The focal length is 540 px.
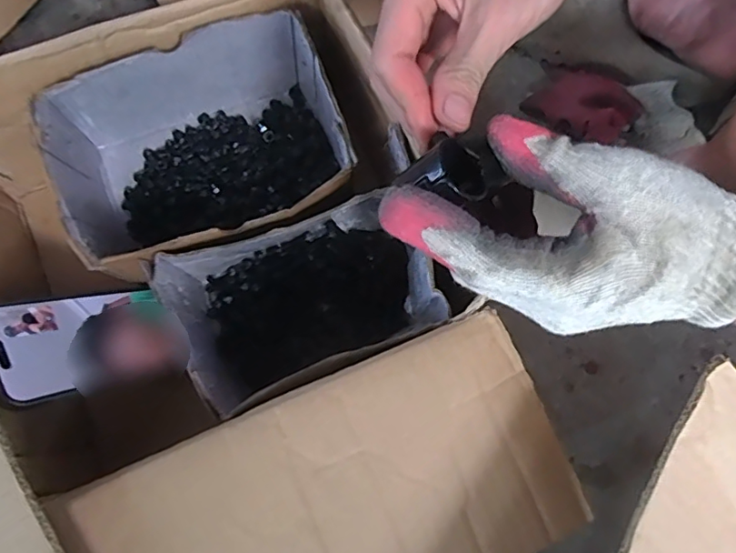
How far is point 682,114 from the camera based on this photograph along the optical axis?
49.9 centimetres

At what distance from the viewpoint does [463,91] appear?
0.25 metres

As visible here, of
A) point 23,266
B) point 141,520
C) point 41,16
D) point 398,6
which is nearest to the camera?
point 398,6

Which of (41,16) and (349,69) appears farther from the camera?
(41,16)

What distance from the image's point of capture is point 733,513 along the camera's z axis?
275mm

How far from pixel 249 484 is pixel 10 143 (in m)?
0.35

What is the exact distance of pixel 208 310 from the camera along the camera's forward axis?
457mm

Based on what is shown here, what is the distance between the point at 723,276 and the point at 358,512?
0.714 feet

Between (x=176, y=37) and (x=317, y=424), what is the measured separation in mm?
310

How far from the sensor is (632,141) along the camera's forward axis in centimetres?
51.1

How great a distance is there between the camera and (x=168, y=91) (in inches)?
17.58

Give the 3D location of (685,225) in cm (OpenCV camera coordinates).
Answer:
(13.2, -2.1, 22.5)

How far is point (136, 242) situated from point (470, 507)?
1.116 ft

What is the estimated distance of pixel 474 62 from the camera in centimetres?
25.3

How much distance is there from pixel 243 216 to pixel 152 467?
21.1cm

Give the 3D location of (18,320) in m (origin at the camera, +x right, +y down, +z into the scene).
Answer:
(-0.228, 0.029, 0.355)

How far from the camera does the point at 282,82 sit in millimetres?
497

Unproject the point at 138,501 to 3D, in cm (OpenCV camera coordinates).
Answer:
(-12.7, 12.4, 29.9)

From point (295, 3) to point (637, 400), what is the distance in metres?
0.43

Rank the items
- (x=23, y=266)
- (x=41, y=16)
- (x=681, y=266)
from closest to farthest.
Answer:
(x=681, y=266), (x=23, y=266), (x=41, y=16)

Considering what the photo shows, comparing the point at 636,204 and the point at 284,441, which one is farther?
the point at 284,441

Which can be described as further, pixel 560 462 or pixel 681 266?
pixel 560 462

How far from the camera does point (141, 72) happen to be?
40.9 centimetres
